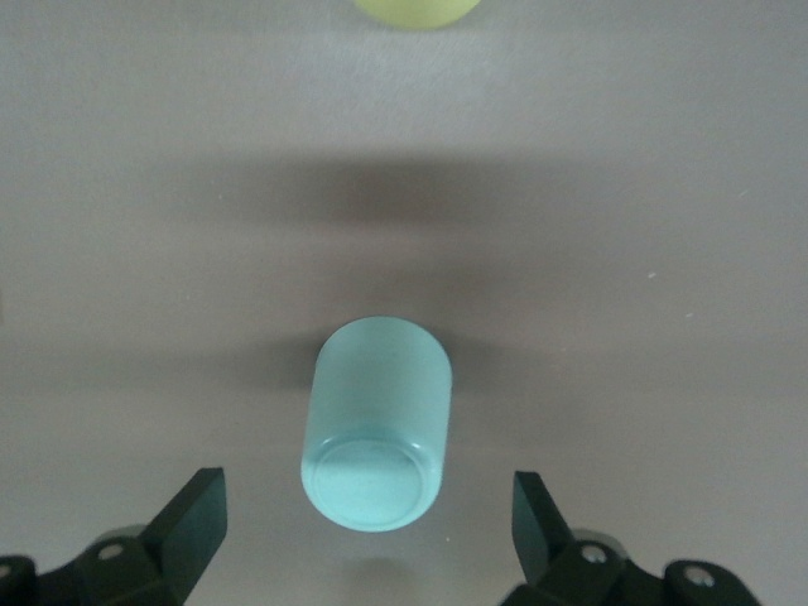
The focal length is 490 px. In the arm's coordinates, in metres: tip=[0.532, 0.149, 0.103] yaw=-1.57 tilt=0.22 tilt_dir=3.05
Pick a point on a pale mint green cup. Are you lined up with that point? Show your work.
Pale mint green cup: pixel (376, 426)
Where the gripper would land: (379, 439)
Error right in the image ≈ -0.001 m
Error up in the image ≈ 0.004 m
Image right, in the arm's axes = (cos(yaw), sin(yaw)) = (cos(-1.57), sin(-1.57)) = (0.001, -1.000)
Image up, in the arm's axes = (-sin(yaw), cos(yaw)) = (1.000, 0.001)
Move = error right × image right + error up × image up = -0.001 × (0.001, -1.000) + 0.004 × (1.000, 0.001) = (0.004, 0.001) m
New position = tip + move = (0.532, 0.149) + (0.004, 0.001) = (0.536, 0.150) m
Length of the move = √(0.004² + 0.001²) = 0.004 m
Lined up (within 0.02 m)? 0.004 < 0.02, so yes
